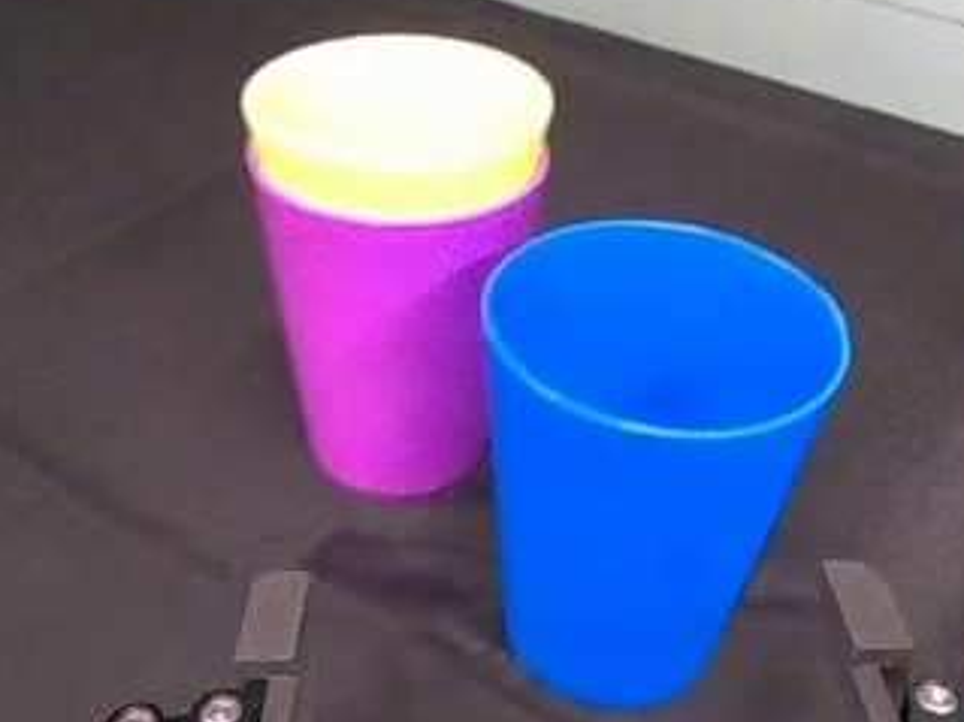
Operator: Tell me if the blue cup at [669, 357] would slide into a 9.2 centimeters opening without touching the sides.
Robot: Yes.
